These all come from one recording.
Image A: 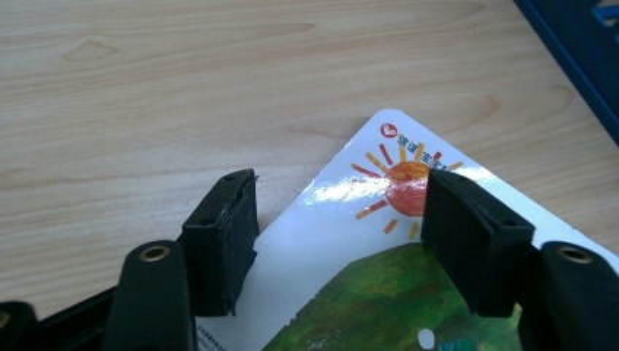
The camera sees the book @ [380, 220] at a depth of 9.7 cm.
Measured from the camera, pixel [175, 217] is 11.2 cm away.
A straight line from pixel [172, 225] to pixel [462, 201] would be 9.2 cm long.
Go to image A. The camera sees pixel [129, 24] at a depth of 15.0 cm.
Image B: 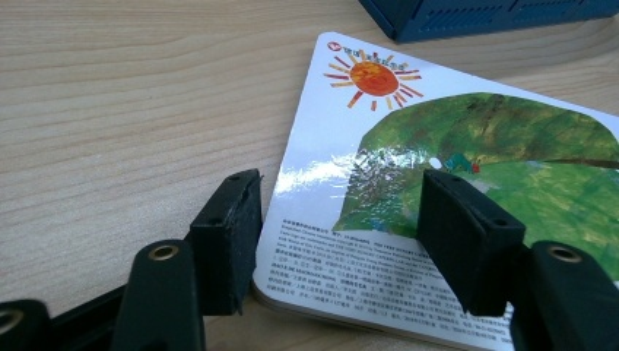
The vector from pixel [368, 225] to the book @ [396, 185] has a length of 2.0 cm.
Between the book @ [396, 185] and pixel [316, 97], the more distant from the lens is pixel [316, 97].
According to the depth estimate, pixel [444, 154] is 12.5 cm from the camera.
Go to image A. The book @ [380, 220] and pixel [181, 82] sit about 10.2 cm from each other.
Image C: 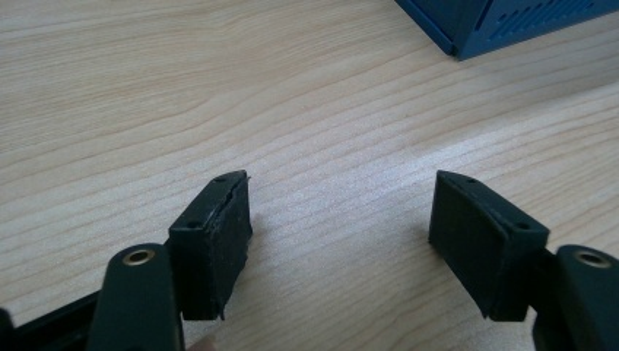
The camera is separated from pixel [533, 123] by 12.9 cm.
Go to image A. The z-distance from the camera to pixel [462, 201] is 7.6 cm.
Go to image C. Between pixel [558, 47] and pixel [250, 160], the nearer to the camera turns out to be pixel [250, 160].
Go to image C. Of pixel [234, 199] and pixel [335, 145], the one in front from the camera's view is pixel [234, 199].
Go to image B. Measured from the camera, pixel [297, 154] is 10.8 cm away.
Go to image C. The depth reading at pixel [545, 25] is 15.0 cm.
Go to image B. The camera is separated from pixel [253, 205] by 8.5 cm.
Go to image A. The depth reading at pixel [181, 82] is 13.7 cm.
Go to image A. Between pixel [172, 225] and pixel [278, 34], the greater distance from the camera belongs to pixel [278, 34].
